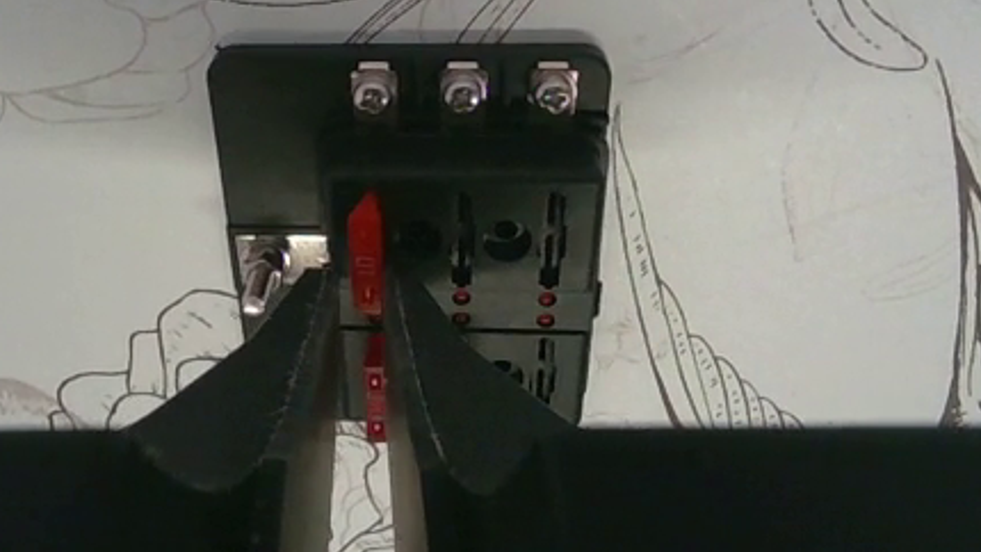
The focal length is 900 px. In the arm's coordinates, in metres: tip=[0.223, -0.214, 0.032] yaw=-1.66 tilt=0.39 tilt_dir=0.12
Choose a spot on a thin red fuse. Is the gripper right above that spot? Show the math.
Thin red fuse: at (363, 222)
Where the gripper would land: (337, 258)
Gap right in the picture: about 0.005 m
Gap up in the picture: about 0.010 m
Picture right, in the arm's axes = (cos(yaw), sin(yaw)) = (cos(-1.66), sin(-1.66)) = (-0.089, -0.996)
Picture up, in the arm's axes = (-sin(yaw), cos(yaw)) = (0.996, -0.089)
Move = gap right * picture right + gap up * picture up = 0.005 * (-0.089, -0.996) + 0.010 * (0.996, -0.089) = (0.010, -0.006) m
New position = tip + move = (0.223, -0.214) + (0.010, -0.006) = (0.233, -0.220) m
Length of the move = sqrt(0.010^2 + (-0.006)^2) = 0.012 m
Lined up (within 0.02 m)? 0.012 < 0.02, so yes
